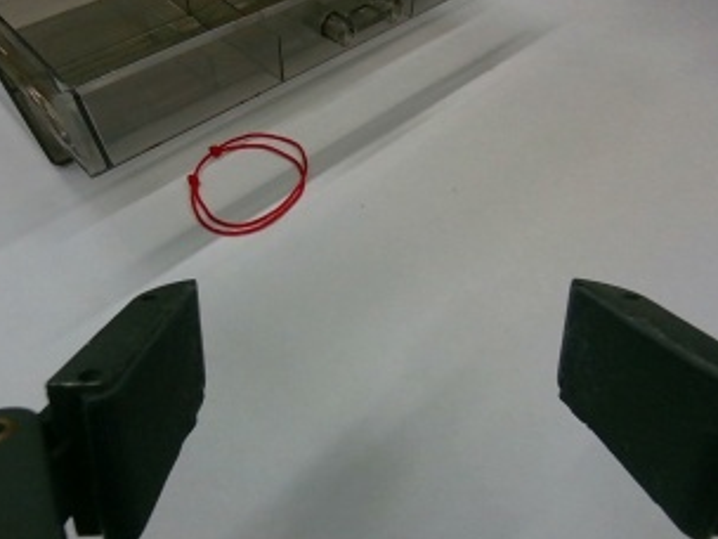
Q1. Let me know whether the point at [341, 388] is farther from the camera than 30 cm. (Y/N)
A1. N

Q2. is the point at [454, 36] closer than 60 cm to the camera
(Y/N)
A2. Y

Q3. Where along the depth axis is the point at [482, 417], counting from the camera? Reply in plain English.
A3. The camera is separated from the point at [482, 417] by 15.1 cm.

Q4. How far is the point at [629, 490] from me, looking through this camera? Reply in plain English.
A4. The distance between the lens and the point at [629, 490] is 14.0 cm.

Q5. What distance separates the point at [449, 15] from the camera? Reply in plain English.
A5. The distance between the camera and the point at [449, 15] comes out to 29.7 cm.

